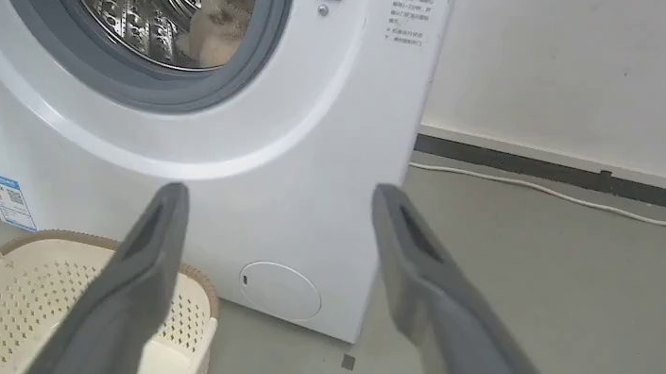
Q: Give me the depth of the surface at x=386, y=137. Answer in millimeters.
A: 426
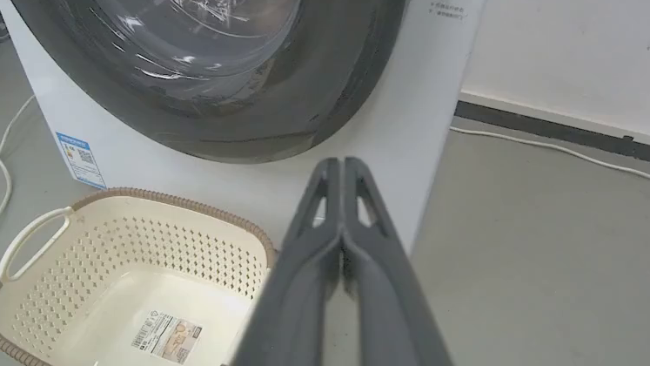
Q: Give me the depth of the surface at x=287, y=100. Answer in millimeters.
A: 417
